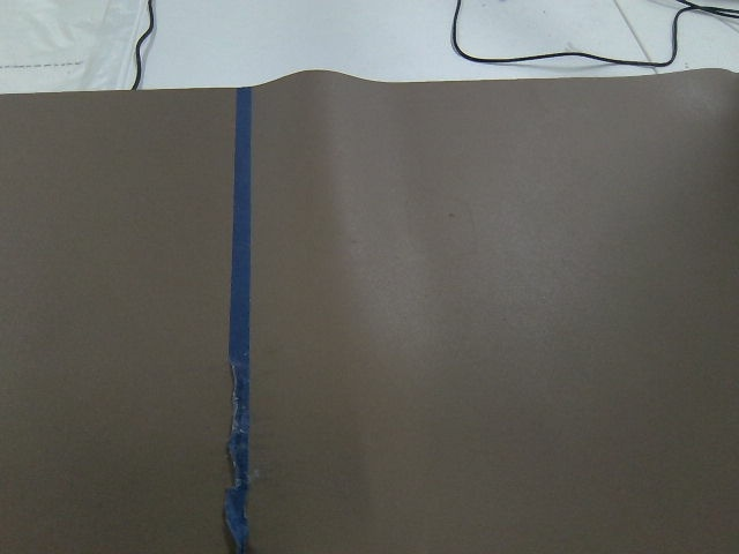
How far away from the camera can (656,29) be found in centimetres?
60.8

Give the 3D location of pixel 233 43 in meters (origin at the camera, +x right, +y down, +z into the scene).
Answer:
(-0.141, -0.245, 0.555)

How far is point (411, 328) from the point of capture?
276mm

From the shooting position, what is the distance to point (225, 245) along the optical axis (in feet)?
0.973

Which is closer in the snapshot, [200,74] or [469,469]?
[469,469]

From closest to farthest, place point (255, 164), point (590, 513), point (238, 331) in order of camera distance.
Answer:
1. point (590, 513)
2. point (238, 331)
3. point (255, 164)

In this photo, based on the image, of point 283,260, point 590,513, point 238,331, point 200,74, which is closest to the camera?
point 590,513

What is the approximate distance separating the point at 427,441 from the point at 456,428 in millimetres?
15

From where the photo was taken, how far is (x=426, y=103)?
0.365 m

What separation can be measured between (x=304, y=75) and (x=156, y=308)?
19.1 centimetres

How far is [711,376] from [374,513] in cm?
18.3

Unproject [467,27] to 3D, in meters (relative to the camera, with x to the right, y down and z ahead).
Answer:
(0.107, -0.279, 0.591)

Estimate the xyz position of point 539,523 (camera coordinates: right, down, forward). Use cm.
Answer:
(7.3, 10.5, 23.1)

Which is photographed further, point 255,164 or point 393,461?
point 255,164

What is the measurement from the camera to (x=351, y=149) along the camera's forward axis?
0.339 meters

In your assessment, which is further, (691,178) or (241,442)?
(691,178)

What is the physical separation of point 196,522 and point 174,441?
0.120 feet

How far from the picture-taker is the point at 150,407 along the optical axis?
24.8 cm

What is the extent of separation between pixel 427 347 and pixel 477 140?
153 millimetres

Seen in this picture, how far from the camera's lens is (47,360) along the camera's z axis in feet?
0.843

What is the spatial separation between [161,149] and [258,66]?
0.814 ft

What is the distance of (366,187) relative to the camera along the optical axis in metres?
0.323

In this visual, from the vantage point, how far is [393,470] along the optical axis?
23.9 cm
